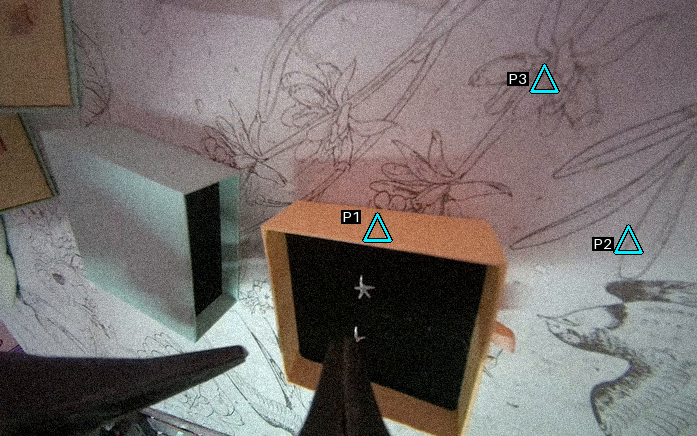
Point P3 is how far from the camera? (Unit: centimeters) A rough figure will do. 8 cm.
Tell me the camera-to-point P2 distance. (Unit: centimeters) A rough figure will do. 9 cm.
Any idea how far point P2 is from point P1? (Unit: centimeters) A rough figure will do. 9 cm.
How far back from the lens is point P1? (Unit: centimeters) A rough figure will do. 10 cm.
